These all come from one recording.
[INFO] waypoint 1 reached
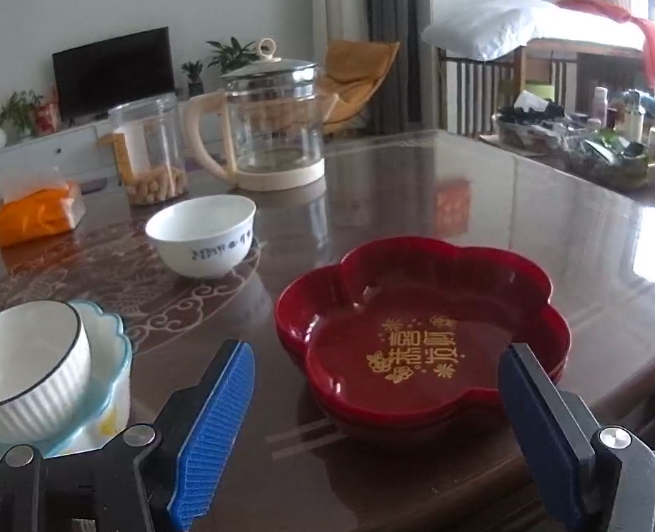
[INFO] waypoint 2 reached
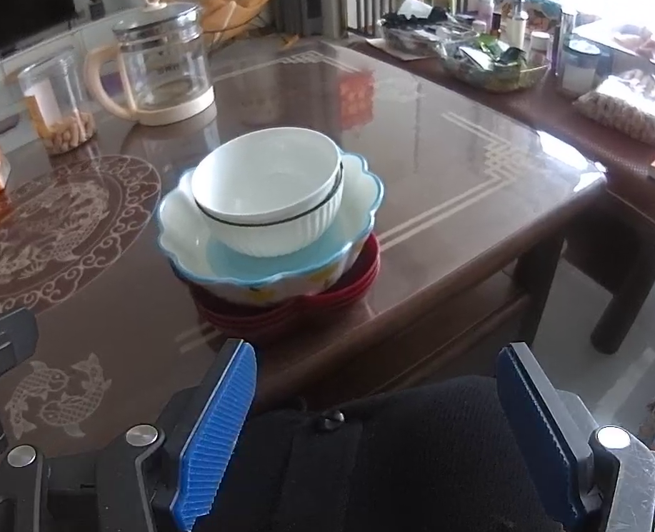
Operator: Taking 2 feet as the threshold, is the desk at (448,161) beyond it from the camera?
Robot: No
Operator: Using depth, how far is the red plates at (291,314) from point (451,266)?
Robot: 0.5 feet
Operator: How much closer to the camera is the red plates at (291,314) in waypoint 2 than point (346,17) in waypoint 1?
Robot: 7.5 feet
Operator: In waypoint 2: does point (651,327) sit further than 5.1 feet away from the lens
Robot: No
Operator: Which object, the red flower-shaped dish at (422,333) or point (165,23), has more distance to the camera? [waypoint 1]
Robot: Point (165,23)
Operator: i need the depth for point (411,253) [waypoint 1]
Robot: 1.1 feet
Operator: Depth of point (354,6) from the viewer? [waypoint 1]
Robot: 8.5 feet
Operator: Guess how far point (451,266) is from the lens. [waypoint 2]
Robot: 1.3 feet
